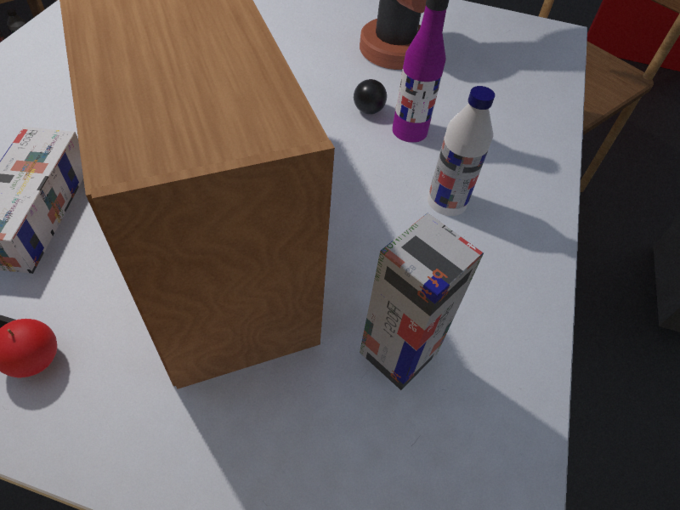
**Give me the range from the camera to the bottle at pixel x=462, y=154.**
Roughly 67.8 cm

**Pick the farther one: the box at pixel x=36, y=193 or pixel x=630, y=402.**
Pixel x=630, y=402

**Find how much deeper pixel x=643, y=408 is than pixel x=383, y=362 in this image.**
Roughly 79.9 cm

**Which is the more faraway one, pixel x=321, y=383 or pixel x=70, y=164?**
Pixel x=70, y=164

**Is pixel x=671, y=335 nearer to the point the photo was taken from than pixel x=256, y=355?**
No

